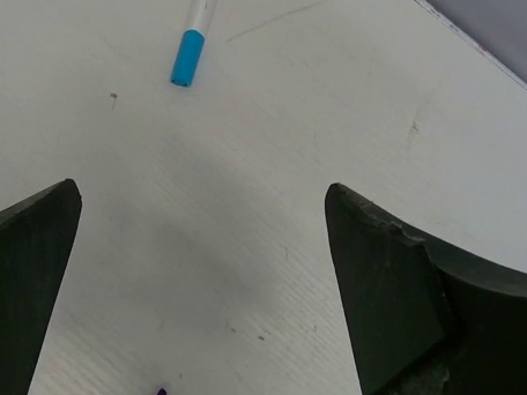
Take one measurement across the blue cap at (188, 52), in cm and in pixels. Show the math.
True size ≈ 3.3 cm
Endpoints: (179, 84), (196, 30)
Size in the image = √((196 − 179)² + (84 − 30)²) = 57 px
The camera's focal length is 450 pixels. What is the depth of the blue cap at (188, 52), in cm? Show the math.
Depth = focal length × true size ÷ size in the image = 450 × 3.3 ÷ 57 = 26.1 cm
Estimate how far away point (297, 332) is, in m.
0.24
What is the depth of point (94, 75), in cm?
25.6
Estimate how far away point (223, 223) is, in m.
0.25
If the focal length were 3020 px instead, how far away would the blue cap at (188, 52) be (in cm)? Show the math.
Depth = focal length × true size ÷ size in the image = 3020 × 3.3 ÷ 57 = 174.8 cm
